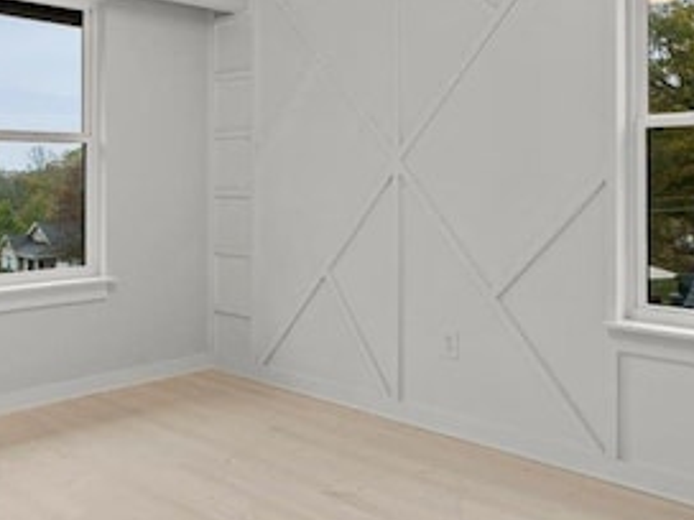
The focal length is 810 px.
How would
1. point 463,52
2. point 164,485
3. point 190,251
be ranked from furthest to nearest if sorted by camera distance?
point 190,251
point 463,52
point 164,485

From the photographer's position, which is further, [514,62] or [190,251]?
[190,251]

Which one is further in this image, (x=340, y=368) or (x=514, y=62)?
(x=340, y=368)

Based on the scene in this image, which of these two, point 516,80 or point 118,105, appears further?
point 118,105

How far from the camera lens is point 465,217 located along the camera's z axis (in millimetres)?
4065

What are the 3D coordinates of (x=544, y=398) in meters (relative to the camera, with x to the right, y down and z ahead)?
(0.82, 0.59, 3.91)

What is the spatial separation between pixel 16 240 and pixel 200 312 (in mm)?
1382

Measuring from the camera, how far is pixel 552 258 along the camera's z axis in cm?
383

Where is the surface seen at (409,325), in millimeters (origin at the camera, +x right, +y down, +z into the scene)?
(285, 315, 4327)

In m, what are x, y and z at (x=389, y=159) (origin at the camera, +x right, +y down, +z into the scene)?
(0.20, -0.53, 4.31)

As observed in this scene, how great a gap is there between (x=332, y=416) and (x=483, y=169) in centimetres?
148

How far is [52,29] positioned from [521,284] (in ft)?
9.23

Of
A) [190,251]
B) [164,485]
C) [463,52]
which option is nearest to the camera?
[164,485]

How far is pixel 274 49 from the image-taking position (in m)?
4.76

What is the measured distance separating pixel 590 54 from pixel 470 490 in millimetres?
1870

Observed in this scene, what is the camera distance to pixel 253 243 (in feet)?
16.4

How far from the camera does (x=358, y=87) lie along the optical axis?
440cm

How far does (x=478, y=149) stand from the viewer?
13.1 feet

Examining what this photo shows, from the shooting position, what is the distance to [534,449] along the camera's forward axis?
12.9ft

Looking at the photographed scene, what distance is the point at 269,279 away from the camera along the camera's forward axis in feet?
16.2

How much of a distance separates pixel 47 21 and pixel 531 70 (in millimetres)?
2572

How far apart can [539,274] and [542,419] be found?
64 centimetres

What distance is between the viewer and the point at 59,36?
14.2 feet
